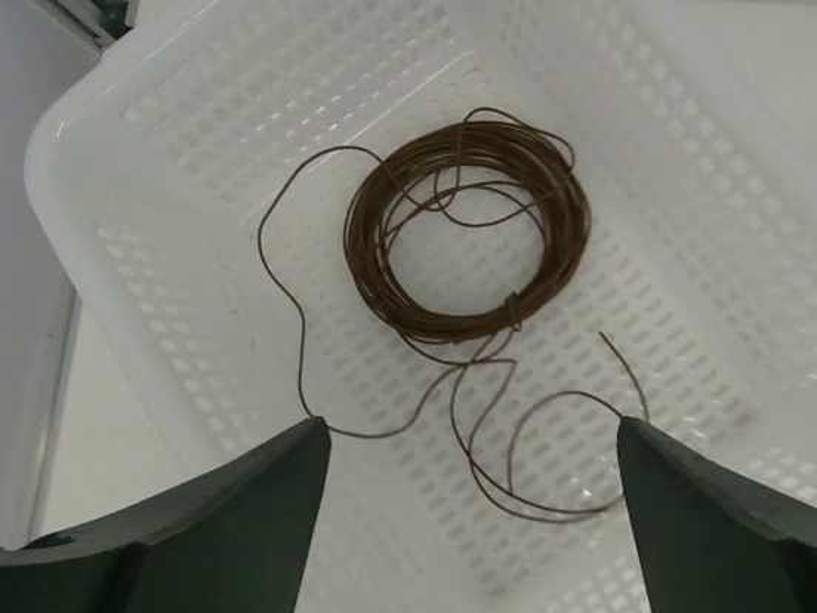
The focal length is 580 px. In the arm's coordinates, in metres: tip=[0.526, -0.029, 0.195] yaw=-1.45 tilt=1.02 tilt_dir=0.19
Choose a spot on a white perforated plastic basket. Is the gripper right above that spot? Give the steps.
White perforated plastic basket: pixel (780, 339)
Spot straight below the gripper: (490, 440)
Error right in the image ~ 0.140 m
Error up in the image ~ 0.045 m
Image right, in the arm's axes = (cos(yaw), sin(yaw)) = (cos(-1.45), sin(-1.45)) = (0.121, -0.993)
Image up, in the arm's axes = (-sin(yaw), cos(yaw)) = (0.993, 0.121)
Move = error right * image right + error up * image up = 0.140 * (0.121, -0.993) + 0.045 * (0.993, 0.121) = (0.062, -0.134) m
New position = tip + move = (0.526, -0.029) + (0.062, -0.134) = (0.588, -0.163) m
Distance to move = sqrt(0.062**2 + (-0.134)**2) = 0.148 m
Lined up (within 0.02 m)? 0.148 >= 0.02, so no
